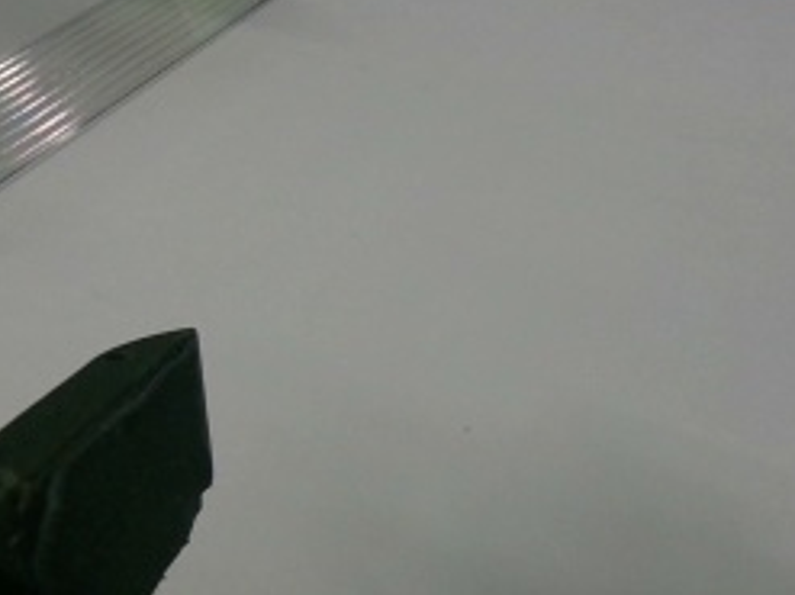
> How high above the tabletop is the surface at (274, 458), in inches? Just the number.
0.0
